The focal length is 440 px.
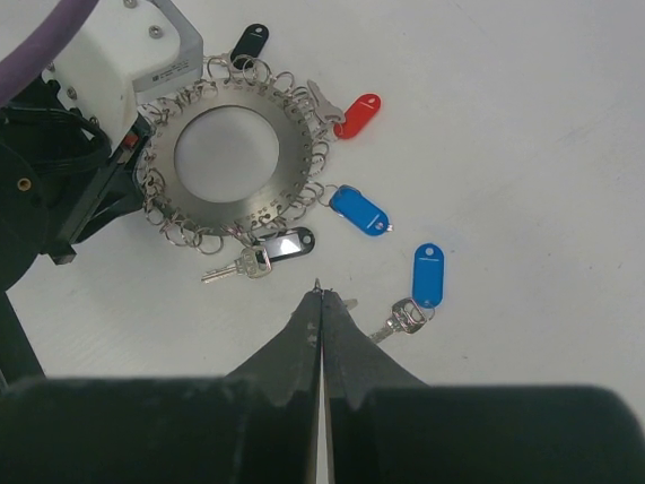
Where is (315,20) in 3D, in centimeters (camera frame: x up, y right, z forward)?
(19.6, -0.6, 39.2)

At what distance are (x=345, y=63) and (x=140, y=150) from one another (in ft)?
0.686

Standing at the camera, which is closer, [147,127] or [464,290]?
[147,127]

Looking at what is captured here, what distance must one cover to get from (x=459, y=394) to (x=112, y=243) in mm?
356

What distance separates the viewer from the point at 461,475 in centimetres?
2.9

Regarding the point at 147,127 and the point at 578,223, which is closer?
the point at 147,127

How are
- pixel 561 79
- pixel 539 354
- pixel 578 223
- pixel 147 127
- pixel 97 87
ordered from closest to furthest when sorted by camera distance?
1. pixel 97 87
2. pixel 147 127
3. pixel 539 354
4. pixel 578 223
5. pixel 561 79

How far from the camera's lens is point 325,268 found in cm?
33.1

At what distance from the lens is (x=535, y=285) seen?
0.322 metres

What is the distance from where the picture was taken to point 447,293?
0.323 metres

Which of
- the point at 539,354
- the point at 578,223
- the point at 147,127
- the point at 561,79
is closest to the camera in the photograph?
the point at 147,127

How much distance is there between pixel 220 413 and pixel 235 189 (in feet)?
1.080

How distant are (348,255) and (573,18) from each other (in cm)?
29.0

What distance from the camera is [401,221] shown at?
1.113 feet

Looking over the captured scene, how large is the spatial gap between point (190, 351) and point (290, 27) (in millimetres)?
286

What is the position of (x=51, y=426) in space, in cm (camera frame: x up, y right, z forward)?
(-1.3, -2.0, 3.1)

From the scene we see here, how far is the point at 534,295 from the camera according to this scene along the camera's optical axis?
320 mm

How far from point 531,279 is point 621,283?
66mm

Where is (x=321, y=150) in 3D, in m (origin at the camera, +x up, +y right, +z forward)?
(0.073, -0.001, 0.357)

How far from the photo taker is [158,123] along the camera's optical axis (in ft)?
1.208

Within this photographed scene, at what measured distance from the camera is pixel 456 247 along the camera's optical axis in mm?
332

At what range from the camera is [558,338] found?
0.311m

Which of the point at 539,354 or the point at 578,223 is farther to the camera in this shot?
the point at 578,223
